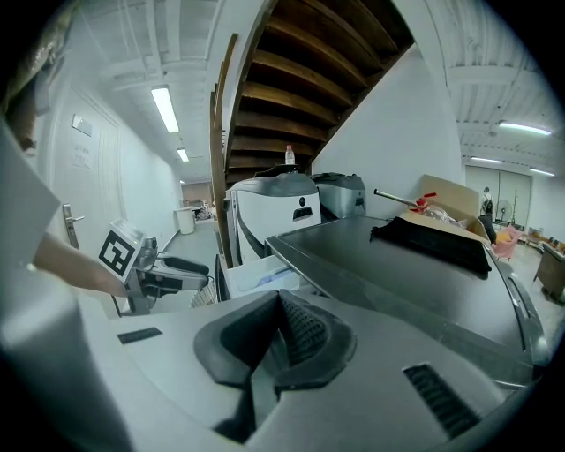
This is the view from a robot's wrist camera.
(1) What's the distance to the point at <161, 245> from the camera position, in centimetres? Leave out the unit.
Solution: 229.2
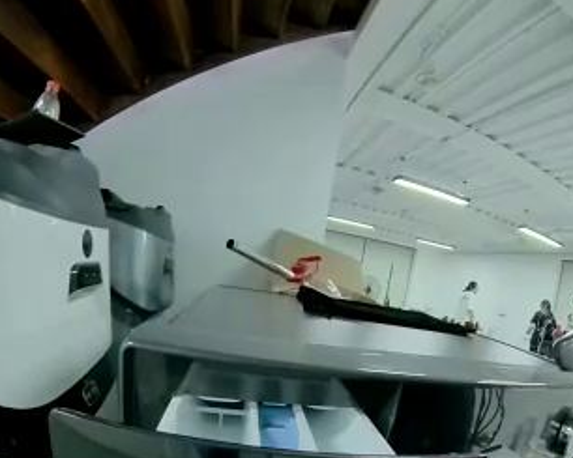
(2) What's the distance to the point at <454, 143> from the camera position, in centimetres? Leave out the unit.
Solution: 281.7
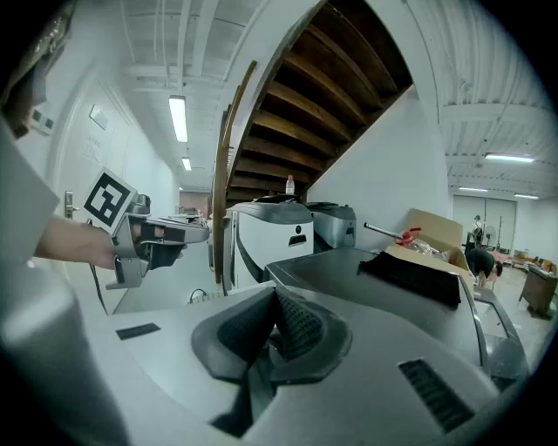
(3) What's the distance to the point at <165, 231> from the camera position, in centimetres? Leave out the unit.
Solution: 14.6
